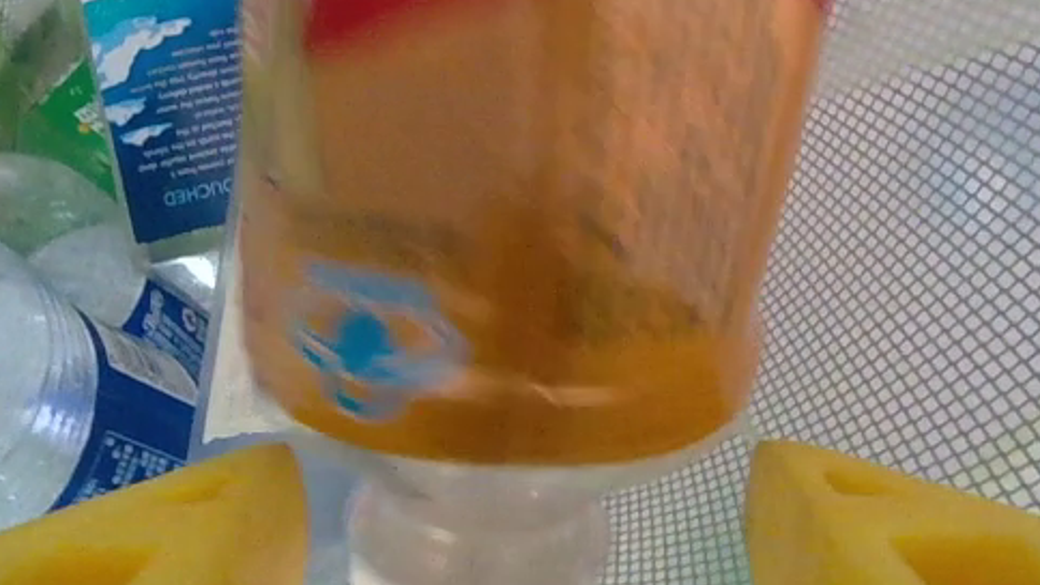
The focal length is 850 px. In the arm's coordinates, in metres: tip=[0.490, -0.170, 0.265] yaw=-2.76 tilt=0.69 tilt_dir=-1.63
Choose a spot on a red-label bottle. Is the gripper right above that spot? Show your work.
Red-label bottle: pixel (542, 89)
Spot straight below the gripper: (524, 487)
Offset right in the image ≈ -0.008 m (measured parallel to the ground, though from here the point appears right of the landing spot)
Offset up in the image ≈ 0.038 m
Image right, in the arm's axes = (cos(yaw), sin(yaw)) = (cos(-2.76), sin(-2.76)) = (-0.928, -0.372)
Image up, in the arm's axes = (-sin(yaw), cos(yaw)) = (0.372, -0.928)
Move = offset right * image right + offset up * image up = -0.008 * (-0.928, -0.372) + 0.038 * (0.372, -0.928) = (0.022, -0.032) m
Goal = tip + move = (0.490, -0.170) + (0.022, -0.032) = (0.512, -0.202) m
Distance to move = sqrt(0.022^2 + (-0.032)^2) = 0.039 m
Lined up (within 0.02 m)? 0.039 >= 0.02, so no
